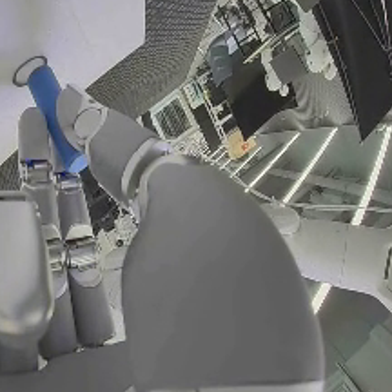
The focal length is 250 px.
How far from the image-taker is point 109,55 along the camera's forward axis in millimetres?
180

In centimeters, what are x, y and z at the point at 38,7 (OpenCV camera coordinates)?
(-6.4, -6.9, 8.0)

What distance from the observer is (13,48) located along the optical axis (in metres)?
0.085

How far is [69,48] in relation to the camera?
0.125 m

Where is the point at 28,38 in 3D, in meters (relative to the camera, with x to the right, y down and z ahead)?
(-0.076, -0.063, 0.089)

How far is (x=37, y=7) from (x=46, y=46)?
0.030 meters

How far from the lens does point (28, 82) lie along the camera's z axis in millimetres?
112

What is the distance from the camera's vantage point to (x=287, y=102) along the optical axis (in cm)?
304.3

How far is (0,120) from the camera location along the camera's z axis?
12.3 cm

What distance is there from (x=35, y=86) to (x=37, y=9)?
4.0cm

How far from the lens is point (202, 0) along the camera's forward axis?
0.734 feet

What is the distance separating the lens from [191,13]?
0.237 metres

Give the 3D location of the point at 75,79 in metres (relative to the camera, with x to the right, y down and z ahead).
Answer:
(-0.089, -0.074, 0.164)

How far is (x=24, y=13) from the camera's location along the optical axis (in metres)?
0.075
